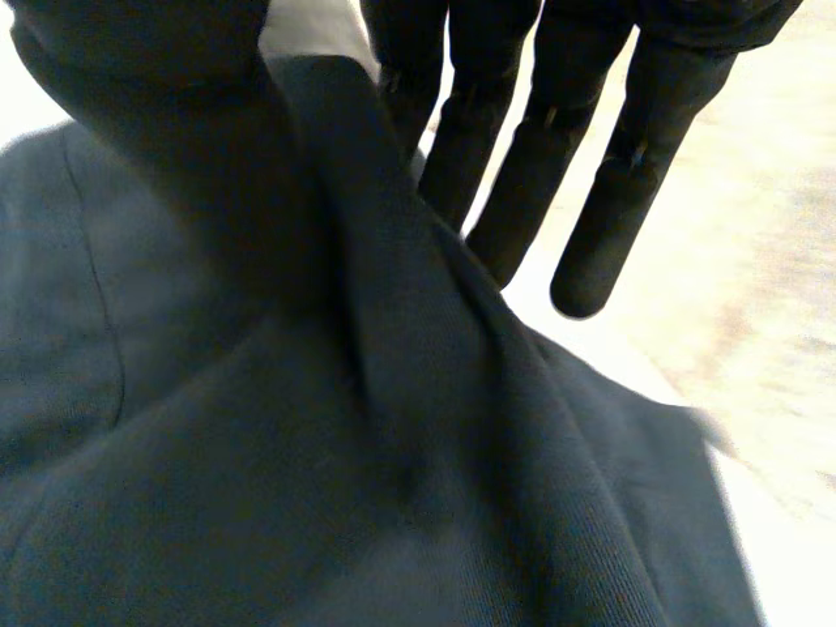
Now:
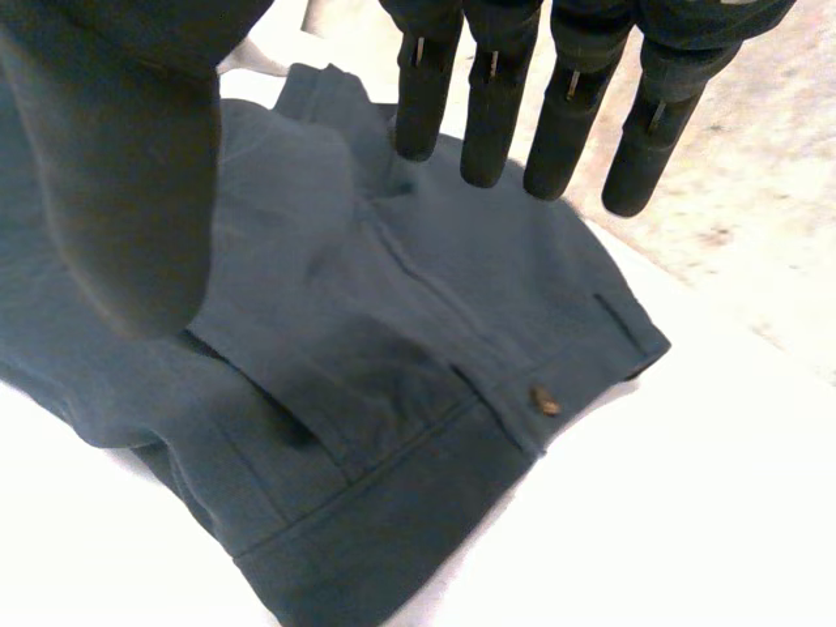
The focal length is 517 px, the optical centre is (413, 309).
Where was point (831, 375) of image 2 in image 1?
out of view
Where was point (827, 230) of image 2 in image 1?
out of view
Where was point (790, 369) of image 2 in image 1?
out of view
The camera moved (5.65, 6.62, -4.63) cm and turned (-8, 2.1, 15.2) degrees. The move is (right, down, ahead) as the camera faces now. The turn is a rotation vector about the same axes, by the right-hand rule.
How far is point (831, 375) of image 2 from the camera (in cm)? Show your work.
In image 1: out of view, so can't triangulate
Depth by eye ≈ 56.0 cm
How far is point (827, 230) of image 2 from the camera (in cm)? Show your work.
In image 1: out of view, so can't triangulate
Depth by eye ≈ 53.5 cm
